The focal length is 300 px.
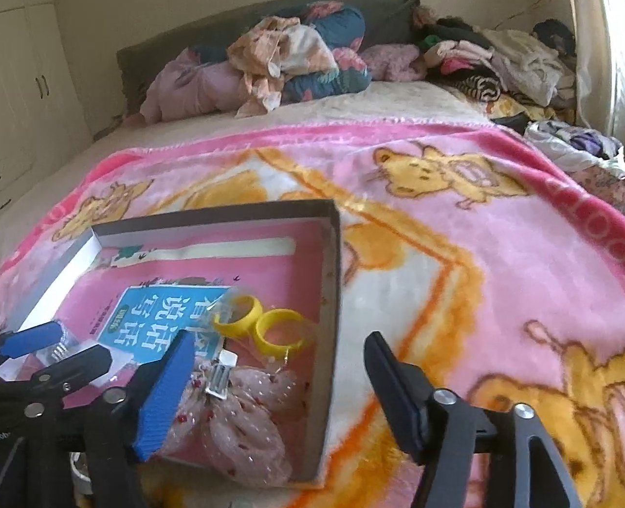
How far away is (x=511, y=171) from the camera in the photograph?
0.352 meters

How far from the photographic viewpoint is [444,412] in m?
0.067

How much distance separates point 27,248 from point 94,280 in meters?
0.290

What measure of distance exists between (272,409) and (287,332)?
6.2cm

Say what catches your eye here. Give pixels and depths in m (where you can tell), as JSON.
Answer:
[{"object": "shallow grey box lid", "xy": [332, 282]}, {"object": "pink dotted hair bow", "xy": [242, 413], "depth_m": 0.113}, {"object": "pink cartoon blanket", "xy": [501, 257], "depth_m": 0.229}]

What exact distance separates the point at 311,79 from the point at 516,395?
1.087 m

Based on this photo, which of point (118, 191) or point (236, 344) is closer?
point (236, 344)

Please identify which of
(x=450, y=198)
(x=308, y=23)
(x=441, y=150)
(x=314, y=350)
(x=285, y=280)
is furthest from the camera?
(x=308, y=23)

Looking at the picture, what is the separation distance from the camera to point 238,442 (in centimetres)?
10.1

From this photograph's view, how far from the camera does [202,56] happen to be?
4.775ft

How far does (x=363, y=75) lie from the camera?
3.184 feet

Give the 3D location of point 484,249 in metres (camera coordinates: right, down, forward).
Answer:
(0.158, -0.005, 0.241)

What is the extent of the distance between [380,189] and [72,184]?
951mm

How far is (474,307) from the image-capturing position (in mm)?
192

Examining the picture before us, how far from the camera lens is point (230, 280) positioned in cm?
24.8

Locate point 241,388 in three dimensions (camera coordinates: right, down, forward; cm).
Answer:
(-3.4, 6.7, 13.4)

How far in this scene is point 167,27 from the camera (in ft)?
5.110

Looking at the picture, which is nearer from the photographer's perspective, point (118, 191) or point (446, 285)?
point (446, 285)
